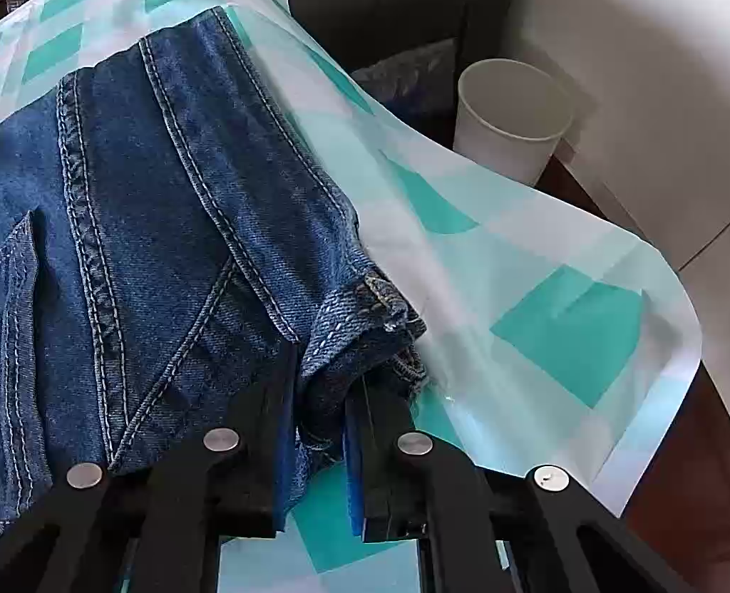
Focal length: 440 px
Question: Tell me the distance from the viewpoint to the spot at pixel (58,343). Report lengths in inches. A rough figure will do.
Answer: 5 inches

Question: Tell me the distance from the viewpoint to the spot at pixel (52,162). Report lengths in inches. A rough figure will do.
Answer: 6 inches

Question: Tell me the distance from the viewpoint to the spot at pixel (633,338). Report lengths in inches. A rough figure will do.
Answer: 6 inches

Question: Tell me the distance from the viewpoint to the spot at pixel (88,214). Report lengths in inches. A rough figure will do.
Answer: 6 inches

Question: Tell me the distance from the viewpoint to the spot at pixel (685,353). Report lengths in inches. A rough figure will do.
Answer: 7 inches

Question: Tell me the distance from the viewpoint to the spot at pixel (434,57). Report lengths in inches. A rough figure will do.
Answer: 29 inches

